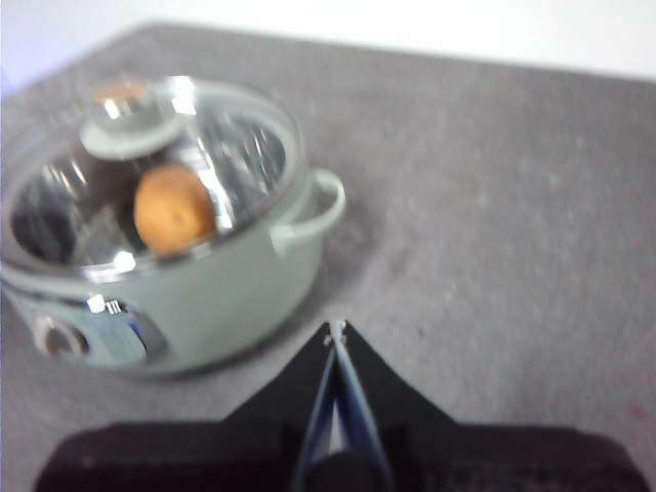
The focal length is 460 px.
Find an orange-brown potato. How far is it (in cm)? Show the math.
Pixel: (175, 208)
Edge pixels: (136, 227), (207, 191)
Size in the image = √((207 − 136)² + (227 − 191)²) = 80 px
Physical size ≈ 6.3 cm
Depth = focal length × physical size ÷ size in the image = 460 × 6.3 ÷ 80 = 36.2 cm
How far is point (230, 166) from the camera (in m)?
0.43
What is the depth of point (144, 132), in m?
0.32
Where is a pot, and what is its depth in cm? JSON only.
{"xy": [216, 288], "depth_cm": 30.3}
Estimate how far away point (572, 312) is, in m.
0.39
